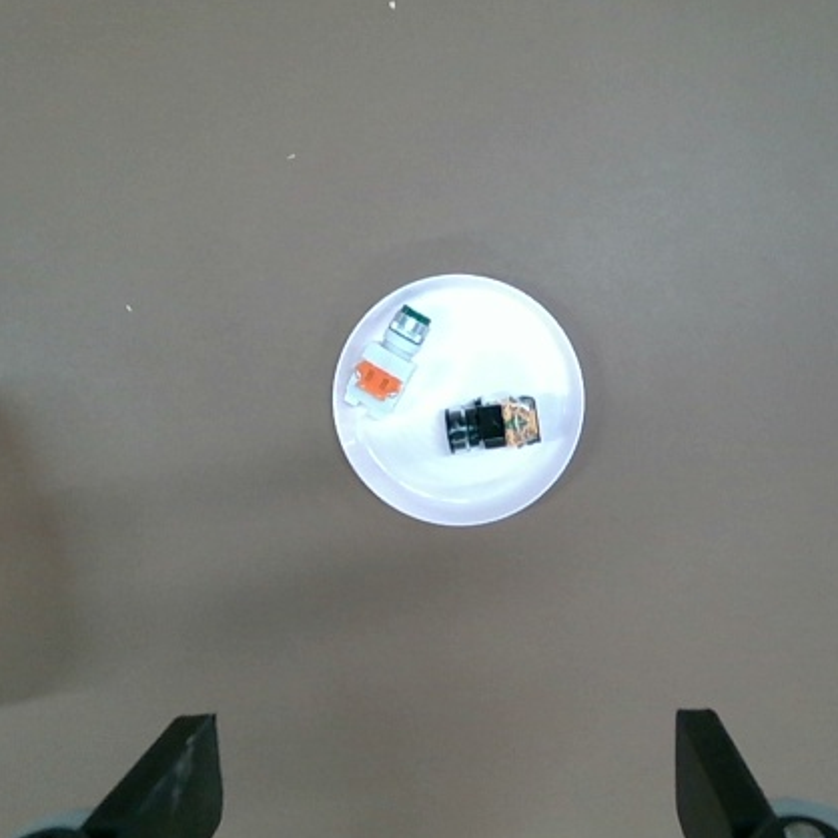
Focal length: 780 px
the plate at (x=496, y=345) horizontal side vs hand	right
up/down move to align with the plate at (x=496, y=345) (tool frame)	8.4 centimetres up
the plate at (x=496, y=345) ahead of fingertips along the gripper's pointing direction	42.7 centimetres
